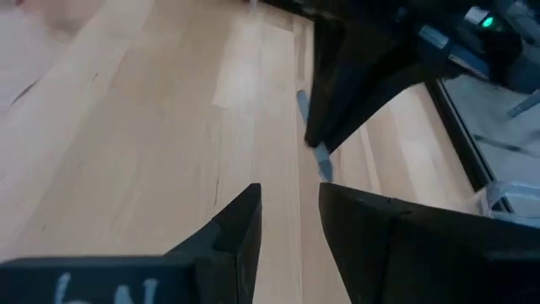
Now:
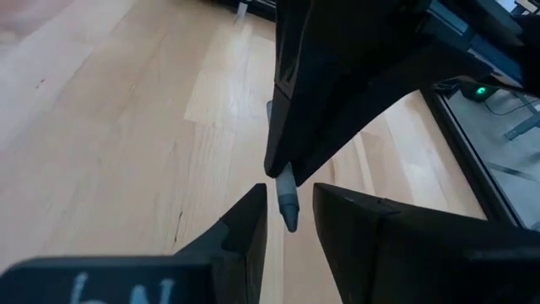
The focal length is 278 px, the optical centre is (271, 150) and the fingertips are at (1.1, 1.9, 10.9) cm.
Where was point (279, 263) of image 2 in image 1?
[297, 230]
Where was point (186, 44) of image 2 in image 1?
[207, 35]
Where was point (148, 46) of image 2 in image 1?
[175, 38]
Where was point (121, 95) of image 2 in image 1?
[160, 85]
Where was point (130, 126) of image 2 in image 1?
[170, 111]
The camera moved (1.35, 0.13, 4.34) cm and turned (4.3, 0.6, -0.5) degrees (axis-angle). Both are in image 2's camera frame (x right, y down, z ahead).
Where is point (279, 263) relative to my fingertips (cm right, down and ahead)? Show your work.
Match in image 1: (297, 230)
Lens distortion: small
Without the rotation = (297, 230) rotated by (-4.3, -0.6, 0.5) degrees = (294, 253)
Parallax in x = 294 − 279 = 15 px
Pixels from centre = 294 − 271 = 23 px
Depth = (focal length × move right − pixels from centre × move ahead) ÷ parallax = (278 × 1.35 − 23 × 4.34) ÷ 15 = (375.3 − 99.82) ÷ 15 = 275.48 ÷ 15 = 18.4 cm
Right of the camera = (x − centre x) × depth ÷ focal length = (279 − 271) × 18.4 ÷ 278 = 0.5 cm
Down from the camera = (y − centre y) × depth ÷ focal length = (263 − 150) × 18.4 ÷ 278 = 7.5 cm
Offset = (right, down, depth) − fingertips = (0.5, 7.5, 18.4) − (1.1, 1.9, 10.9) = (-0.6, 5.6, 7.5) cm
Is that point where the fingertips would close? no
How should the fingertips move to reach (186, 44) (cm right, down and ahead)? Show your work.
Match in image 1: (207, 35)
Lens distortion: small
Without the rotation = (207, 35) rotated by (-4.3, -0.6, 0.5) degrees = (207, 58)
Parallax in x = 207 − 186 = 21 px
Pixels from centre = 207 − 271 = -64 px
Depth = (focal length × move right − pixels from centre × move ahead) ÷ parallax = (278 × 1.35 − (-64) × 4.34) ÷ 21 = (375.3 − (-277.76)) ÷ 21 = 653.06 ÷ 21 = 31.1 cm
Right of the camera ≈ -9.6 cm
Down from the camera ≈ -12.0 cm
Offset = (right, down, depth) − fingertips = (-9.6, -12.0, 31.1) − (1.1, 1.9, 10.9) = (-10.7, -13.9, 20.2) cm
Is that point where the fingertips would close? no
